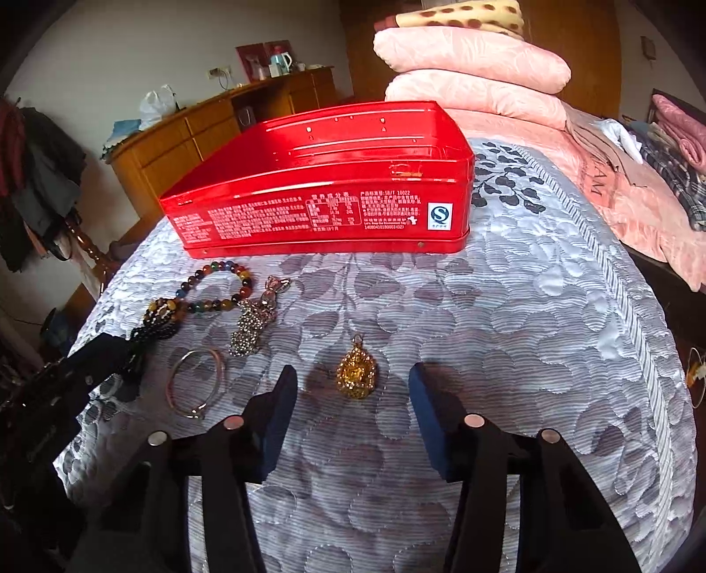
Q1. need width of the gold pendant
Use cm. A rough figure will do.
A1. about 2 cm

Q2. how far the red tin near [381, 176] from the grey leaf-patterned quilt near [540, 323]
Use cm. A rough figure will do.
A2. about 13 cm

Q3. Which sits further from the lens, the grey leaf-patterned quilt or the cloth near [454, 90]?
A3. the cloth

